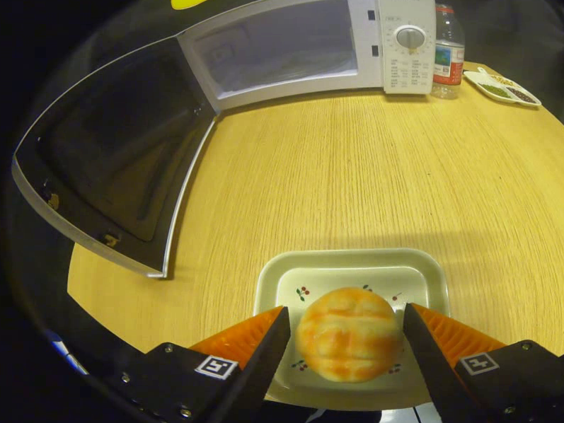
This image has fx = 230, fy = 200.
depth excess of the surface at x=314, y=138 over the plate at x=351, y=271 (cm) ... 11.3
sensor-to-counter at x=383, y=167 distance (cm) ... 23.6
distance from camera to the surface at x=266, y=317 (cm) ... 13.4
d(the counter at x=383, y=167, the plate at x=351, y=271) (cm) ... 13.7
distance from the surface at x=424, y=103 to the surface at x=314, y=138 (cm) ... 18.9
